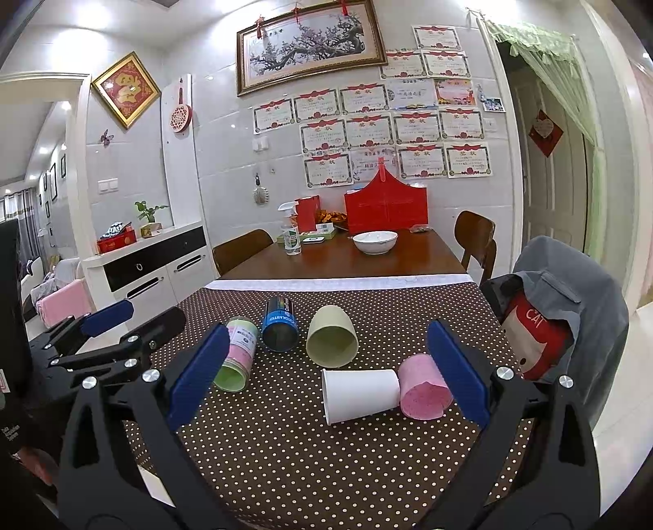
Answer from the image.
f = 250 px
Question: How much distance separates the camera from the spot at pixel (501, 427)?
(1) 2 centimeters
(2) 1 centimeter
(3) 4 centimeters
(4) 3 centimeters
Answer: (3) 4 centimeters

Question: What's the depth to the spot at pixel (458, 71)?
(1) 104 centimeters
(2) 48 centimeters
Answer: (1) 104 centimeters

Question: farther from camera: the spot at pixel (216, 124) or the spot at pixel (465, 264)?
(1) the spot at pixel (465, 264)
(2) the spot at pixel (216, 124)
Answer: (2) the spot at pixel (216, 124)

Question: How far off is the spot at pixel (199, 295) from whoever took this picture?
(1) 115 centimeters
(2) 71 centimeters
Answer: (2) 71 centimeters

